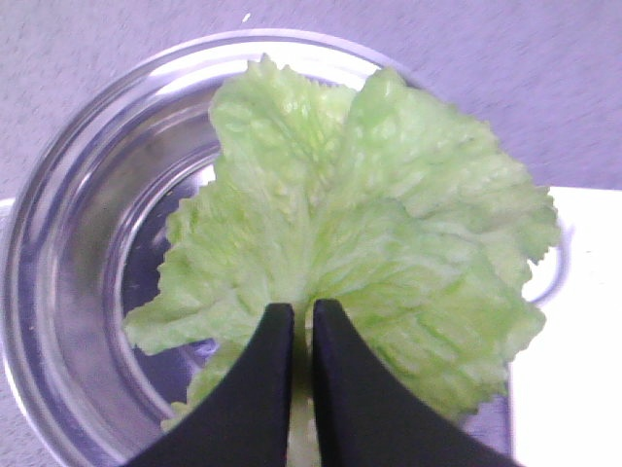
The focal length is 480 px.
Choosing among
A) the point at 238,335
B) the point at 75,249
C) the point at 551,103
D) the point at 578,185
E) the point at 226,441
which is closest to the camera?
the point at 226,441

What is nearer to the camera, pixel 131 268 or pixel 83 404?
pixel 83 404

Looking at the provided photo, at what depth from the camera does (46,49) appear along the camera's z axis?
416 mm

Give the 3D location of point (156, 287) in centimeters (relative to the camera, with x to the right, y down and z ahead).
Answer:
(-7.7, 4.0, 26.2)

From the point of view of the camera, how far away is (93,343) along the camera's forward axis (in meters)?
0.245

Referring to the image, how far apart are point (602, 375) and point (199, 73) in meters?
0.340

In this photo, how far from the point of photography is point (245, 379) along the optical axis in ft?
0.267

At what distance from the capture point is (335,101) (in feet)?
0.545

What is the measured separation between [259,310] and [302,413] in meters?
0.027

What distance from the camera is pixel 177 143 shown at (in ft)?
0.924

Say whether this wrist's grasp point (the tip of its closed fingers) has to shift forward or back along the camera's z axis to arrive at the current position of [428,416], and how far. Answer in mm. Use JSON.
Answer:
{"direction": "back", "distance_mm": 51}

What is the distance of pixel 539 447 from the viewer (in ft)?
1.065

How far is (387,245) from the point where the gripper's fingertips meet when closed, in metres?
0.032

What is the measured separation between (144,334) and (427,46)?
1.236 ft

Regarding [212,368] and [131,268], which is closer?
[212,368]

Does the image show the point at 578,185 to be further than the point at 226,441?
Yes

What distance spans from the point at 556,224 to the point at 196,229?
111mm

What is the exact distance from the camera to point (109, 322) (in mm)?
259

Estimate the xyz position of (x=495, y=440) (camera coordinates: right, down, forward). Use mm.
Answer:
(132, 153, 327)

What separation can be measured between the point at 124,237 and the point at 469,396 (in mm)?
215

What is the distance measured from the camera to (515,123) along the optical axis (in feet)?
1.347

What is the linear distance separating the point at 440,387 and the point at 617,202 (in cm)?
34.8

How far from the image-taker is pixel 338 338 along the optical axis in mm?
95

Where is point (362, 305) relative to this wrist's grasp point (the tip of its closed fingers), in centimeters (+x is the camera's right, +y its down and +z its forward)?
(1.6, -0.6, 0.2)

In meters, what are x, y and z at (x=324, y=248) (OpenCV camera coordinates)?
(0.007, 0.010, 0.130)

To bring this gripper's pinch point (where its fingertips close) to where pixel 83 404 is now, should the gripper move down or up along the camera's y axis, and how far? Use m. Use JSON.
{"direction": "down", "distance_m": 0.056}

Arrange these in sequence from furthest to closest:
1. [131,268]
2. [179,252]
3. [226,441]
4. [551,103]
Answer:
[551,103] → [131,268] → [179,252] → [226,441]
